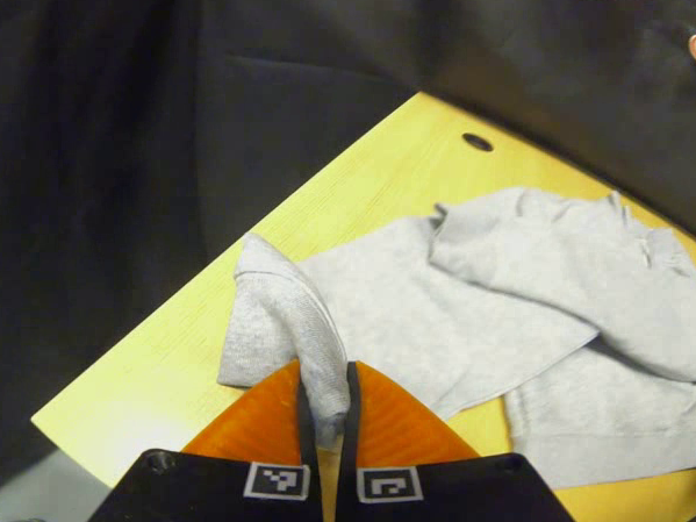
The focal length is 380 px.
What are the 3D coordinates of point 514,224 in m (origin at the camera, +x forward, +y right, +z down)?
(0.315, 0.152, -0.033)

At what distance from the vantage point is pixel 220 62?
528mm

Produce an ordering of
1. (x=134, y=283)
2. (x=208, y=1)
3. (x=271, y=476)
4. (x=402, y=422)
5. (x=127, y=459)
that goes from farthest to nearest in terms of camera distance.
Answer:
(x=134, y=283), (x=208, y=1), (x=127, y=459), (x=402, y=422), (x=271, y=476)

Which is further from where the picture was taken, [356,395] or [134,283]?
[134,283]

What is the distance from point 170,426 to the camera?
173 millimetres

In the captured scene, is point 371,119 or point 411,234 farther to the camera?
point 371,119

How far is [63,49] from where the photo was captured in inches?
11.11

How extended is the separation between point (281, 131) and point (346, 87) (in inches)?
5.86

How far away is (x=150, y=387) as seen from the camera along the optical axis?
0.607 ft

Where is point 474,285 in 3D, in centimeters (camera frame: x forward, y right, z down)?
(27.7, 9.8, 2.3)

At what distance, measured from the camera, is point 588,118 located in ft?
1.588

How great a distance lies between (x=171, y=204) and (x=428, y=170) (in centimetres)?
50.9

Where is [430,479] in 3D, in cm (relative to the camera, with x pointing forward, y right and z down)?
(7.1, 1.9, 5.8)

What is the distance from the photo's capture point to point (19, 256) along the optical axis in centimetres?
37.4

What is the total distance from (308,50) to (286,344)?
53.2 cm

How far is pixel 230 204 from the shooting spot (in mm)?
747

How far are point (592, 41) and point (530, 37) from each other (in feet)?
0.350

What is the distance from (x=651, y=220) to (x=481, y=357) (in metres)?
0.564

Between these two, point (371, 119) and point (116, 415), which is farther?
point (371, 119)

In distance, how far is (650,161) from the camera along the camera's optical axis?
1.558 ft

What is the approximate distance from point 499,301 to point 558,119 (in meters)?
0.454

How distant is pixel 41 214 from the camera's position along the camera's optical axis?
38.9 cm

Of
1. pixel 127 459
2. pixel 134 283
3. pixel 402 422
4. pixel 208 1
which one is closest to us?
pixel 402 422
